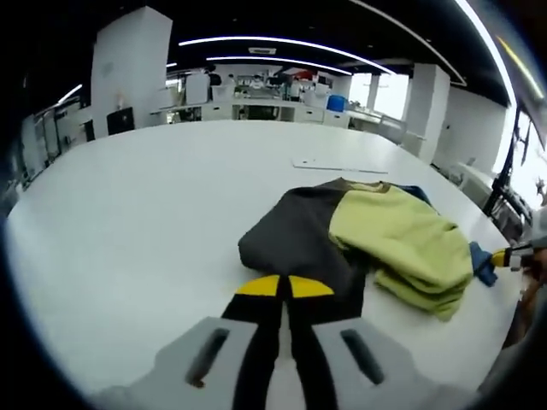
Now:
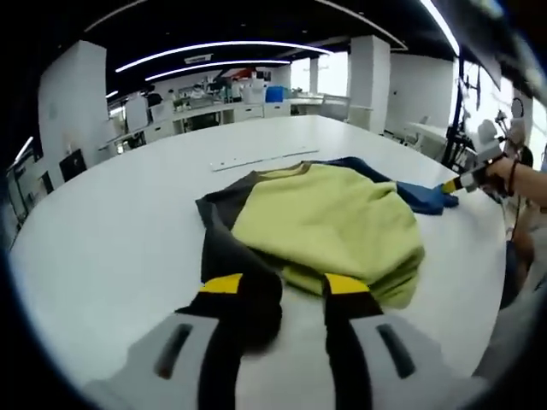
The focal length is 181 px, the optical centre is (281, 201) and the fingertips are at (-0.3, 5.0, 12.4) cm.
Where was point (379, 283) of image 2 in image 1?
[442, 295]
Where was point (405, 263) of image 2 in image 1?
[459, 284]
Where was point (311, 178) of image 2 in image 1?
[391, 199]
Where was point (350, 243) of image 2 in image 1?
[428, 259]
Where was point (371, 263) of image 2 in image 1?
[443, 277]
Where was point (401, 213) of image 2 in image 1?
[463, 245]
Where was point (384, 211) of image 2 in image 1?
[452, 240]
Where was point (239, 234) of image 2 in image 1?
[338, 234]
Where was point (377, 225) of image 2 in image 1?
[448, 250]
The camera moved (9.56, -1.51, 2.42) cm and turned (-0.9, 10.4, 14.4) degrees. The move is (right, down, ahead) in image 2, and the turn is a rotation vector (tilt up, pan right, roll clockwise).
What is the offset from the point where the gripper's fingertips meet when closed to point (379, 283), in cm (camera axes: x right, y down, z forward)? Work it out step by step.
Same point in image 1: (442, 295)
Lens distortion: too large to triangulate
Depth by eye ≈ 13.5 cm
Right of the camera ≈ 9.0 cm
Down from the camera ≈ 7.5 cm
Offset = (right, down, depth) - fingertips = (9.0, 7.5, 13.5) - (-0.3, 5.0, 12.4) = (9.3, 2.5, 1.1) cm
Is that point where the fingertips would close? no
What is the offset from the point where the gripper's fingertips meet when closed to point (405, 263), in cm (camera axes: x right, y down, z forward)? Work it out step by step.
Same point in image 1: (459, 284)
Lens distortion: too large to triangulate
Depth by eye ≈ 13.5 cm
Right of the camera ≈ 11.8 cm
Down from the camera ≈ 6.0 cm
Offset = (right, down, depth) - fingertips = (11.8, 6.0, 13.5) - (-0.3, 5.0, 12.4) = (12.1, 1.0, 1.1) cm
Is that point where the fingertips would close? no
